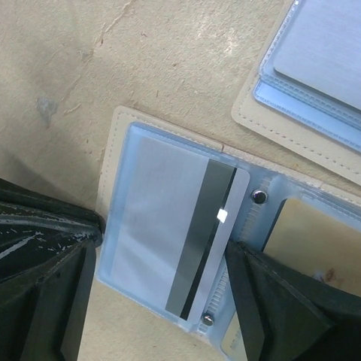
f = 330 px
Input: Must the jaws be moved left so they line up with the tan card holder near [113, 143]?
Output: Yep.
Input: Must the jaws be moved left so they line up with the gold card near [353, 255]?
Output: Nope.
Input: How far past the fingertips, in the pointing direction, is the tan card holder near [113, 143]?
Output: Measured along the approach axis, the fingertips are short of the tan card holder near [113, 143] by 2.4 in.
